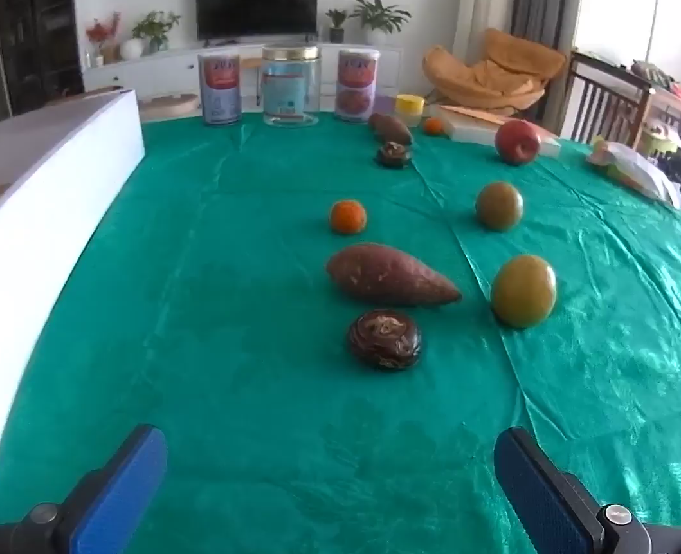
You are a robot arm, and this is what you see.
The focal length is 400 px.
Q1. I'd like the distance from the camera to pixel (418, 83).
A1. Depth: 283 centimetres.

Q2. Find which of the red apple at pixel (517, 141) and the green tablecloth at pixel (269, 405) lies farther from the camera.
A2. the red apple

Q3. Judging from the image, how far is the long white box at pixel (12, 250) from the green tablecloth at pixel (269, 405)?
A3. Around 20 centimetres, point to point.

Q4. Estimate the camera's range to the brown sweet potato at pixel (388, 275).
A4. Looks like 26 centimetres.

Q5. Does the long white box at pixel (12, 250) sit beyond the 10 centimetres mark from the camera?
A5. Yes.

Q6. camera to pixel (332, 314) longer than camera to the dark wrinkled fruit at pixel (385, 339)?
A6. Yes.

